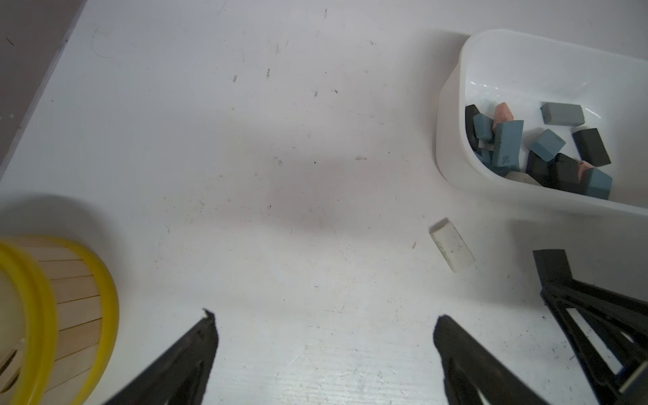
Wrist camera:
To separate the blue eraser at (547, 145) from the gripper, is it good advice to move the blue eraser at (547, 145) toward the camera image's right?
yes
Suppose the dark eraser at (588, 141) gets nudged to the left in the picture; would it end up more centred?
yes
